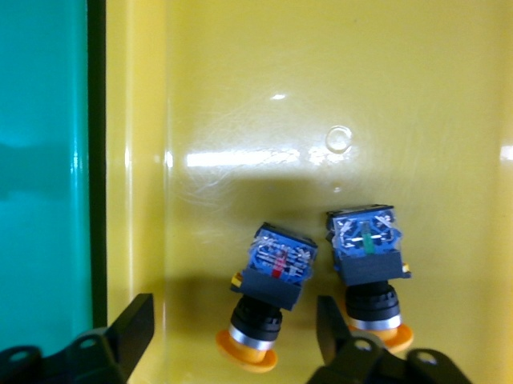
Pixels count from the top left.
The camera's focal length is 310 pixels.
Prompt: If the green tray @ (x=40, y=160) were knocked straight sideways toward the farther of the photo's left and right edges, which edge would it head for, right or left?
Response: Right

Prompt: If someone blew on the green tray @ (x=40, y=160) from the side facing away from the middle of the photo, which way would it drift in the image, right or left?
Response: Right

